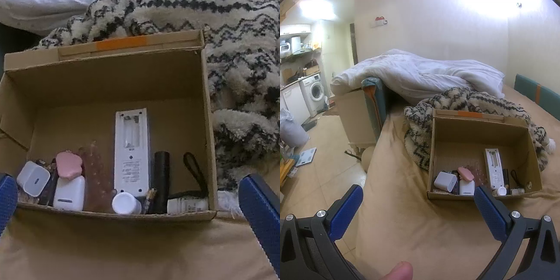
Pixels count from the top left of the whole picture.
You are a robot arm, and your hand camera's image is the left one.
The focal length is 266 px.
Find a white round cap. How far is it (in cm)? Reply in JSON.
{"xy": [125, 203], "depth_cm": 27.5}
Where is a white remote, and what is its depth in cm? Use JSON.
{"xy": [131, 146], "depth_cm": 33.9}
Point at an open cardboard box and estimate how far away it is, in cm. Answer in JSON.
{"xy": [98, 69], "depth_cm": 34.3}
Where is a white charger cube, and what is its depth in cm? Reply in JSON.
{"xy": [32, 179], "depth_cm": 32.8}
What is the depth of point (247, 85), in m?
0.345
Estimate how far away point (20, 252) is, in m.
0.279
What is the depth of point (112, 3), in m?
0.565
